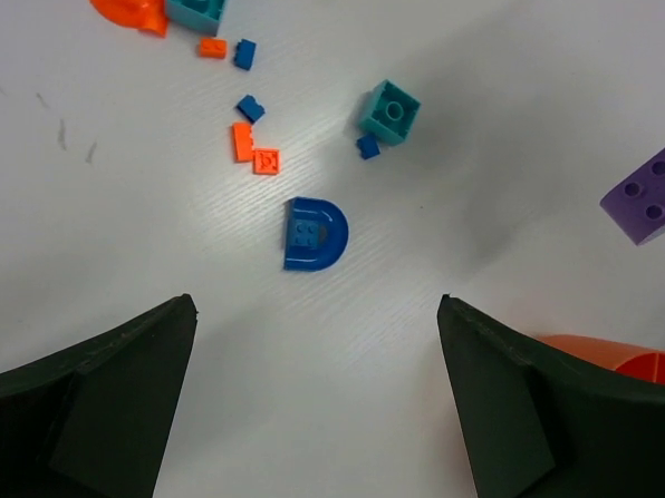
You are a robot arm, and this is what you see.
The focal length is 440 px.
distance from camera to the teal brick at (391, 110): 12.1 inches
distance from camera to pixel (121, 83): 10.2 inches
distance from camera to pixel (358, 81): 12.4 inches
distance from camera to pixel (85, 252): 9.9 inches
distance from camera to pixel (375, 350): 12.6 inches
